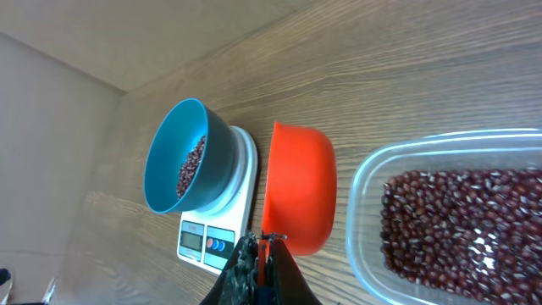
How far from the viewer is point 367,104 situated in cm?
31.8

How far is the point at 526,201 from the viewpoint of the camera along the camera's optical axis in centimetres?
17.9

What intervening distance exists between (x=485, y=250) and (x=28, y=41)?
1.092m

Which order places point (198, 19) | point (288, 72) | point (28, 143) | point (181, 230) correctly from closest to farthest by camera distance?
point (288, 72) < point (181, 230) < point (198, 19) < point (28, 143)

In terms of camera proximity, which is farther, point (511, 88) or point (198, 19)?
point (198, 19)

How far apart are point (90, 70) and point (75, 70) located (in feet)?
0.311

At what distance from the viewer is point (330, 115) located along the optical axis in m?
0.350

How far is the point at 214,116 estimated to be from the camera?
373 millimetres

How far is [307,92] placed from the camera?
390 millimetres

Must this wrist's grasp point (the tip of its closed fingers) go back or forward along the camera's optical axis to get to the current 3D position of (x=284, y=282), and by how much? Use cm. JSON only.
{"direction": "back", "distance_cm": 3.1}

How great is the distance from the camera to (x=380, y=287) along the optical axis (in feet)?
0.622

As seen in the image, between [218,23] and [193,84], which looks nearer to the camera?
[218,23]

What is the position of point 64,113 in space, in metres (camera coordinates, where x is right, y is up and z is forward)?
(-0.700, 0.131, 0.935)

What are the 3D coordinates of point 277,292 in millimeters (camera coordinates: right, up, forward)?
(2, -31, 60)

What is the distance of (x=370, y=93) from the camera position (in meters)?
0.320

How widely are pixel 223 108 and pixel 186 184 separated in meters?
0.177

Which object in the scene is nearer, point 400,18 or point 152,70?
point 400,18

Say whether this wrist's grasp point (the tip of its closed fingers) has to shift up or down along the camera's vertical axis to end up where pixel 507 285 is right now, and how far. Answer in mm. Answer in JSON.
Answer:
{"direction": "down", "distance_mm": 53}

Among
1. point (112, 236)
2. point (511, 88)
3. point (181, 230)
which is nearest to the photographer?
point (511, 88)

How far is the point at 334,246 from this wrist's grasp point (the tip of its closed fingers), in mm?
220

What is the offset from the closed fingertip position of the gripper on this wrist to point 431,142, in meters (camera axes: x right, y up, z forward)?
(0.113, 0.041, 0.096)

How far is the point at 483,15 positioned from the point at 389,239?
23.3cm

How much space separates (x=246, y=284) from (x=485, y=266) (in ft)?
0.679

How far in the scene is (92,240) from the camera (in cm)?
80.1

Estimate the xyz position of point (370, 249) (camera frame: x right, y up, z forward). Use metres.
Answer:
(0.081, -0.078, 0.218)

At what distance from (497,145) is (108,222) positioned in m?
0.853

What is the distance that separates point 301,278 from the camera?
0.066 meters
